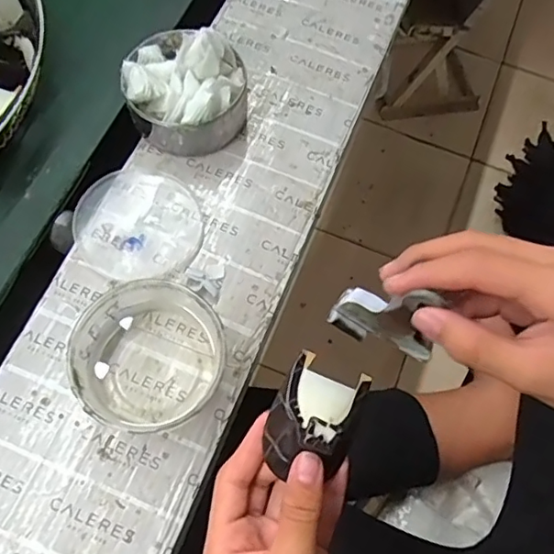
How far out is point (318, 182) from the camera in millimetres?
566

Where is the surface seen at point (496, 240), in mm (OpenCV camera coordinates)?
(112, -19, 284)

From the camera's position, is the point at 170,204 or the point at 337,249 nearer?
the point at 170,204

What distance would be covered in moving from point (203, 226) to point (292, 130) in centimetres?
14.6

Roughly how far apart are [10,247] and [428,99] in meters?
1.417

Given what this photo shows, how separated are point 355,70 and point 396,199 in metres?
0.973

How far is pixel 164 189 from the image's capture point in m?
0.547

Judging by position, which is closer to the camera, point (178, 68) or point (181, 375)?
point (181, 375)

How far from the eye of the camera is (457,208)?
1.615m

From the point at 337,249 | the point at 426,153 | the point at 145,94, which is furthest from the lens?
the point at 426,153

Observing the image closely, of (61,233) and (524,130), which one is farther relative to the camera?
(524,130)

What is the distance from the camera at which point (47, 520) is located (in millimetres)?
429

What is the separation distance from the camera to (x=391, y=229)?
1.542 metres

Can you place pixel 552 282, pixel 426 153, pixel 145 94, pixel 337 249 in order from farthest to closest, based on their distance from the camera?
pixel 426 153
pixel 337 249
pixel 145 94
pixel 552 282

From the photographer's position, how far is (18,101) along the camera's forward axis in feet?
1.733

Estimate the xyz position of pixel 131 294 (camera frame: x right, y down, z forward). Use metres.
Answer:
(-0.118, 0.015, 0.451)

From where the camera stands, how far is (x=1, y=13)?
22.48 inches

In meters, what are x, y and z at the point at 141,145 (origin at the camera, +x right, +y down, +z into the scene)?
(-0.139, -0.135, 0.571)

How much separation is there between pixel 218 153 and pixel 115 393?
0.852ft

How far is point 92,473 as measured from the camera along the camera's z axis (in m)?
0.444

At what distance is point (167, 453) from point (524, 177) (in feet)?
4.418

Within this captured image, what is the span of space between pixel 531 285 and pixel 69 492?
37.2 centimetres

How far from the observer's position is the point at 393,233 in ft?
5.058
